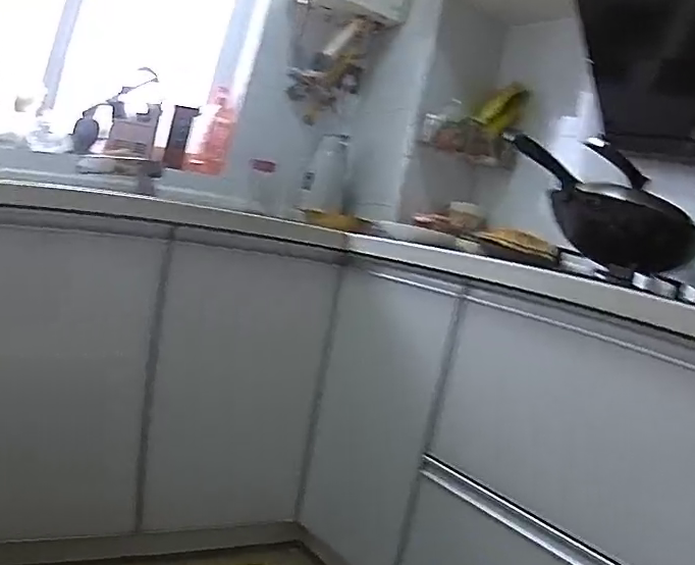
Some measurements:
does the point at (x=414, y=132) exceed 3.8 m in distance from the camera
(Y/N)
N
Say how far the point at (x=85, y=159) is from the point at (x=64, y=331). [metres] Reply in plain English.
Close to 0.603 m.
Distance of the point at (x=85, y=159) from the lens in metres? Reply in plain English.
1.517 m from the camera.
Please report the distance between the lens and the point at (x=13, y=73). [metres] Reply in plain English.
Around 1.558 m.
